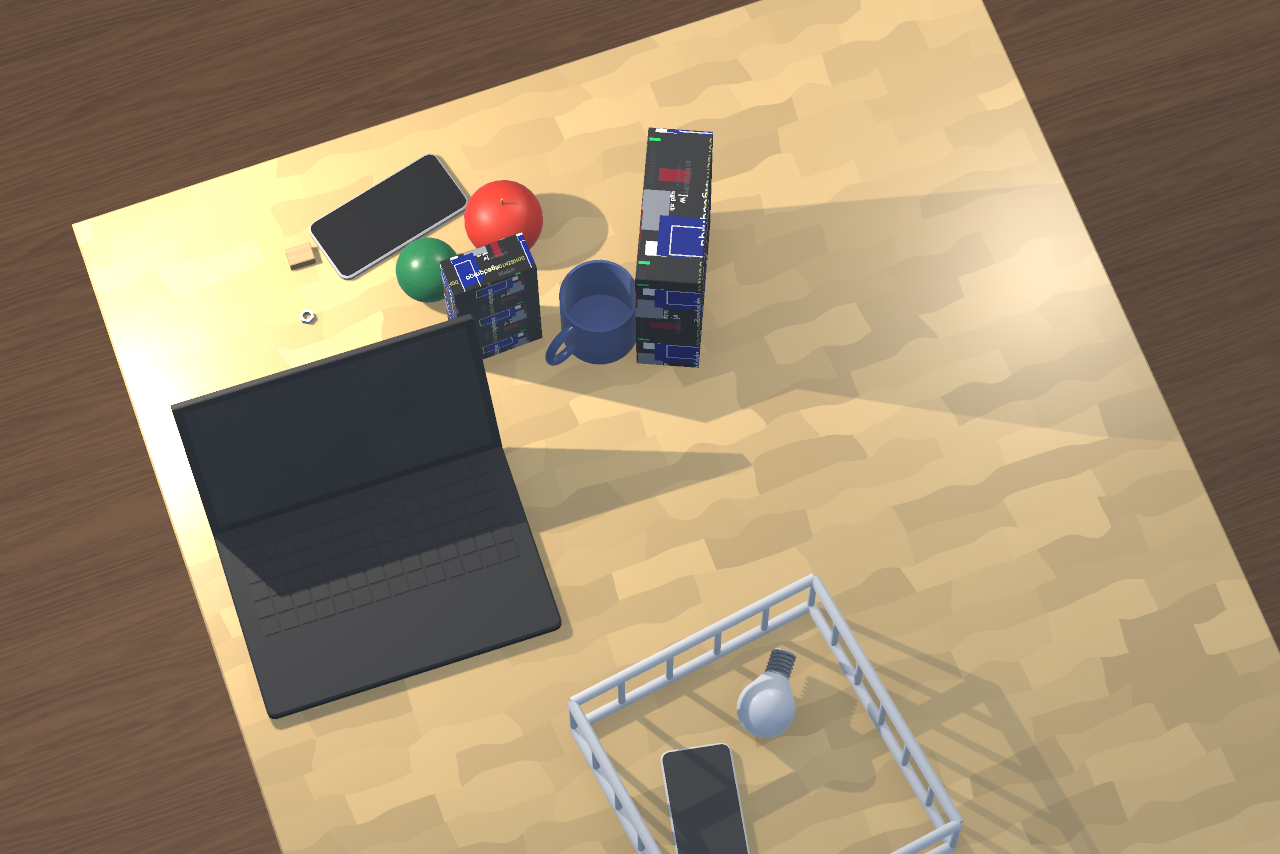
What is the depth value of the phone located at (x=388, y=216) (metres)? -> 3.54 m
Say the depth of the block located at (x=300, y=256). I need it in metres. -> 3.51 m
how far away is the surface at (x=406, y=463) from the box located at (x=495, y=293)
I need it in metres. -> 0.20 m
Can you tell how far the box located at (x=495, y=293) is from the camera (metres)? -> 3.35 m
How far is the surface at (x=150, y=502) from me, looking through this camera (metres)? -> 4.28 m
